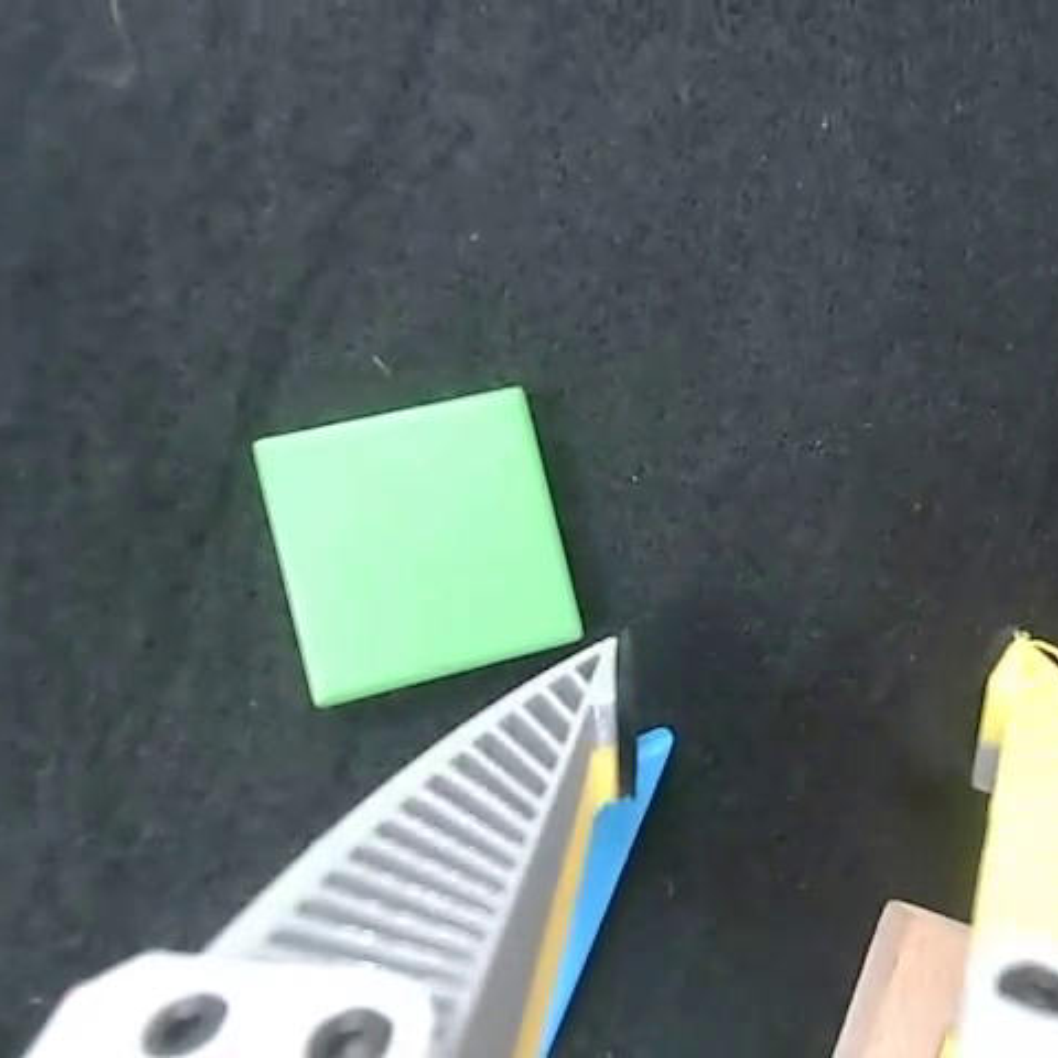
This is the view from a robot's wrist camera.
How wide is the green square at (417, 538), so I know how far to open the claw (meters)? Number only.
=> 0.034
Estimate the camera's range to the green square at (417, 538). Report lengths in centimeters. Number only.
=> 12.7
